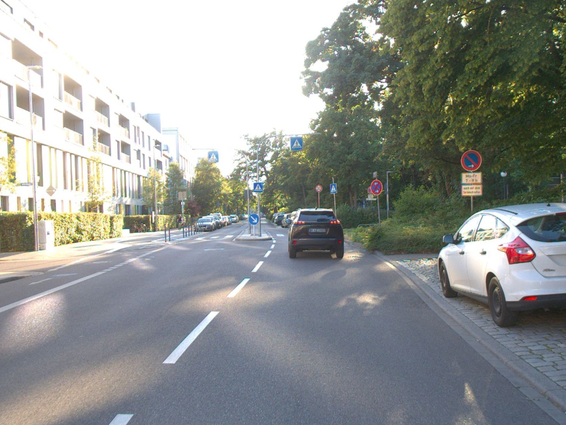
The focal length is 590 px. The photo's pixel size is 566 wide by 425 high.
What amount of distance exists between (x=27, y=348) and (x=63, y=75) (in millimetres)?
44744

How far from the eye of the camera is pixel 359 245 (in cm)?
2378

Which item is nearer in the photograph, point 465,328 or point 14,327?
point 465,328

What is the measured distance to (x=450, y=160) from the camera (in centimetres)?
2282

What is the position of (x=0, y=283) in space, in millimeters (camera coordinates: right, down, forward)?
(-7201, 1716, 15150)

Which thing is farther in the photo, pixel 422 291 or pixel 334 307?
pixel 422 291

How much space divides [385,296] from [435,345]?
12.0 feet

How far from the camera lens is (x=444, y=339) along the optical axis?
695 centimetres

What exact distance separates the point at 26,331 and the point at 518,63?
10.4 metres

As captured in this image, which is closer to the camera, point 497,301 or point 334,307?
point 497,301

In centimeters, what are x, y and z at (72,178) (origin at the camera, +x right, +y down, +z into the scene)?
(-1758, -271, 4934)

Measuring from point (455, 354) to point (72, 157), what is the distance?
47.4m

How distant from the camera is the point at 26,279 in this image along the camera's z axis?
54.3ft

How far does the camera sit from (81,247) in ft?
102

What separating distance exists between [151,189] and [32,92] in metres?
31.8

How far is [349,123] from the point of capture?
5088 cm

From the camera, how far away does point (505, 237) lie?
7.49 metres

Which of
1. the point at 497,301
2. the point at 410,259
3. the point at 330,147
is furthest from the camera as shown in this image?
the point at 330,147

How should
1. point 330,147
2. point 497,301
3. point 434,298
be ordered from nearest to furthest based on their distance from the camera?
point 497,301
point 434,298
point 330,147

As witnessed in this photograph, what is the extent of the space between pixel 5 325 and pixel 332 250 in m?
11.4

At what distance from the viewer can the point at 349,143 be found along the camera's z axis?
5178 centimetres

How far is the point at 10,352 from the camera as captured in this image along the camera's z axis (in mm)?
6772

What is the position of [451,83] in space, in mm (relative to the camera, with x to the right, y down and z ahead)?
(4249, -3098, 14623)
